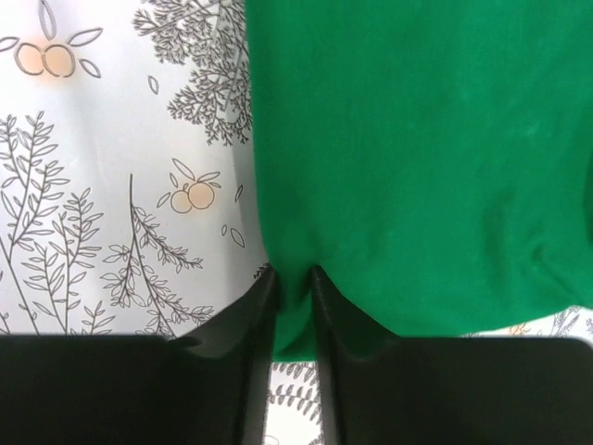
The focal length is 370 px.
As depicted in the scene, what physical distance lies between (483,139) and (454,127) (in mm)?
15

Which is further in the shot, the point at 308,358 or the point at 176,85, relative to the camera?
the point at 308,358

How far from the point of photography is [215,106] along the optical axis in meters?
0.128

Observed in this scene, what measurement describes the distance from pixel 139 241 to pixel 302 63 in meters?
0.088

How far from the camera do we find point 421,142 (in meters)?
0.138

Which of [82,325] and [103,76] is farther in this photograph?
[82,325]

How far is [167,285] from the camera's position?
145 millimetres

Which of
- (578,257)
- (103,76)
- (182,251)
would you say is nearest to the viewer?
(103,76)

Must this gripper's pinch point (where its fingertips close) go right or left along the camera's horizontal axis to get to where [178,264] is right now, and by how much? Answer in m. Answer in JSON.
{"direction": "left", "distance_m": 0.045}

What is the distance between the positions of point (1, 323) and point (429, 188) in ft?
0.565

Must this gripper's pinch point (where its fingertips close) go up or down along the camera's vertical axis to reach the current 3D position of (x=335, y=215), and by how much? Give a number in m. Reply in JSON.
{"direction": "up", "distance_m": 0.023}

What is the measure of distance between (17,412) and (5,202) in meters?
0.123

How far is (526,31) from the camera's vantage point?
0.431ft

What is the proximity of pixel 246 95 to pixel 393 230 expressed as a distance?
7.6 cm

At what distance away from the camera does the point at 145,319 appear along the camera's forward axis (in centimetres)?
14.7

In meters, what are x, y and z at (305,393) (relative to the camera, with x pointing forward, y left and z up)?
(0.177, -0.004, -0.081)

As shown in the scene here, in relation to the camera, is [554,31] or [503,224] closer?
[554,31]

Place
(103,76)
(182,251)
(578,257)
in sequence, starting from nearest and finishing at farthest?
(103,76) → (182,251) → (578,257)

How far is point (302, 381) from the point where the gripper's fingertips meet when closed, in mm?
61

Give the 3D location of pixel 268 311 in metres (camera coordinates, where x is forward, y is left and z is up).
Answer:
(0.103, 0.008, -0.024)

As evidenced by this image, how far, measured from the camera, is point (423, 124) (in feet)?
0.448

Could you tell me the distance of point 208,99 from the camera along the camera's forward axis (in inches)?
5.00

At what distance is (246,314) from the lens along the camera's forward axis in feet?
0.307

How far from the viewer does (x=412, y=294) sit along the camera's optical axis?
15.7cm

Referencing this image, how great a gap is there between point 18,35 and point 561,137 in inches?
7.85

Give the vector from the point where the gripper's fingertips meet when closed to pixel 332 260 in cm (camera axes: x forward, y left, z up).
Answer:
(-0.2, -1.6, 0.5)

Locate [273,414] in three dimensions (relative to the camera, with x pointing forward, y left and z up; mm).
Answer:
(177, 11, -92)
